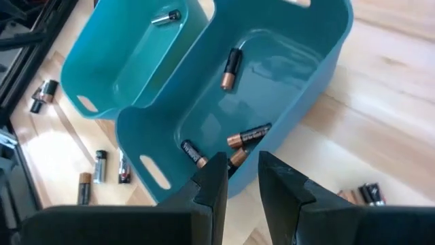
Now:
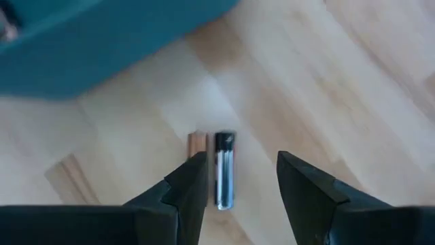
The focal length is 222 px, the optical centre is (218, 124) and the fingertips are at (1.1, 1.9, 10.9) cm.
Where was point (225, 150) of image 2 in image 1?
[375, 200]
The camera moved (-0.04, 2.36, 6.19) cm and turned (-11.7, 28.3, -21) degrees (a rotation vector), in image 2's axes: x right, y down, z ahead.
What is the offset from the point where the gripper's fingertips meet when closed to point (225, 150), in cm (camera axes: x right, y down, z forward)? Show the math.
Match in image 1: (375, 200)
Lens distortion: small, but the shift is too small to rely on once the turn is undone
Estimated depth ≈ 14.8 cm
Right of the camera = (x − centre x) × depth ÷ focal length = (225 − 218) × 14.8 ÷ 222 = 0.5 cm
Down from the camera = (y − centre y) × depth ÷ focal length = (150 − 124) × 14.8 ÷ 222 = 1.7 cm
From the fingertips = (right, down, depth) − fingertips = (0.5, 1.7, 14.8) − (1.1, 1.9, 10.9) = (-0.6, -0.2, 3.9) cm
Between the fingers? no
